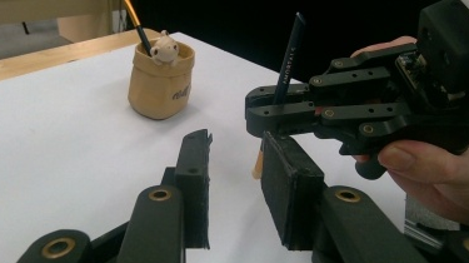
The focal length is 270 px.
The width of the tan pen holder at <160, 78> is 73 mm.
